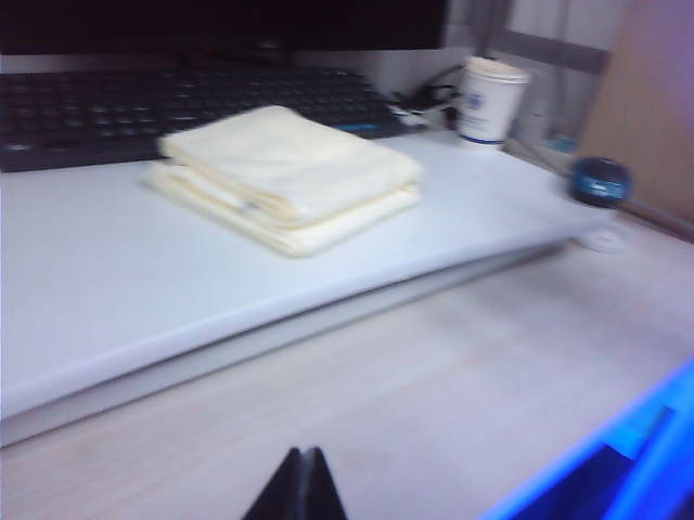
Does the pale wood desk located at (434,402) sit beyond the 20cm mark from the camera? Write 1 for yes and 0 for no.

1

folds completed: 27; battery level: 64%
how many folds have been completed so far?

27 folds

Which is closer to where the photo was taken from, the cloth located at (284,177) or the tabletop located at (99,282)?

The closer one is the tabletop.

please estimate depth for the surface at (200,475)

Roughly 25.7cm.

The surface at (3,434) or the surface at (332,229): which one is nearer the camera?

Closer: the surface at (3,434)

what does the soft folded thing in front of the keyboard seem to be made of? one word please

fabric

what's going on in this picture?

a blurry view of a work desk with a folded cream cloth on a raised white surface, with a black keyboard, a white cup and some cables behind it.

